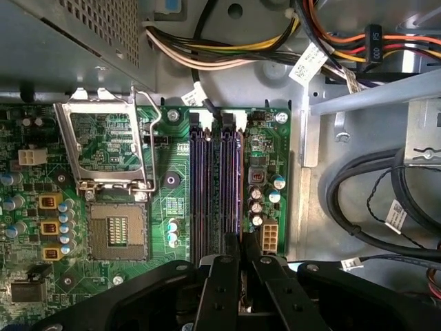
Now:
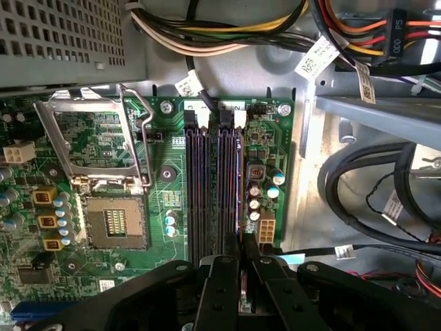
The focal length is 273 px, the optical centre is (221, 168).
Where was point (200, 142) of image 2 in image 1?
[203, 146]
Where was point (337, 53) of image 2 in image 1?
[325, 58]
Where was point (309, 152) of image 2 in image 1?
[307, 160]
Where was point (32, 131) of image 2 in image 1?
[47, 136]
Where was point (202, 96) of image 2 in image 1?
[206, 105]
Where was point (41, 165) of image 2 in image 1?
[51, 171]
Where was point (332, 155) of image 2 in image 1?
[330, 165]
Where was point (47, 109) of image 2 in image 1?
[65, 111]
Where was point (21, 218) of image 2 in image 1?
[23, 226]
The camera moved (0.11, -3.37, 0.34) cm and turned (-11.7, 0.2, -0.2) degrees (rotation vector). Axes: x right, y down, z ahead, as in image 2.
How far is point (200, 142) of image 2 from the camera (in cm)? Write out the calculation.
Same point in image 1: (203, 146)
Lens distortion: small
With the camera's turn undone = (203, 146) rotated by (11.7, -0.2, 0.2) degrees = (202, 88)
Shift in y = 88 - 142 = -54 px
Pixels from centre = 88 - 168 = -80 px
Depth = (focal length * move down - pixels from centre * move ahead) / shift = (273 * (-3.37) - (-80) * 0.34) / (-54) = (-920.01 - (-27.2)) / (-54) = -892.81 / (-54) = 16.5 cm
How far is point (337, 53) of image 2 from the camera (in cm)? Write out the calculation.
Same point in image 1: (325, 58)
Lens distortion: small
With the camera's turn undone = (325, 58) rotated by (11.7, -0.2, 0.2) degrees = (336, -13)
Shift in y = -13 - 53 = -66 px
Pixels from centre = -13 - 168 = -181 px
Depth = (focal length * move down - pixels from centre * move ahead) / shift = (273 * (-3.37) - (-181) * 0.34) / (-66) = (-920.01 - (-61.54)) / (-66) = -858.47 / (-66) = 13.0 cm
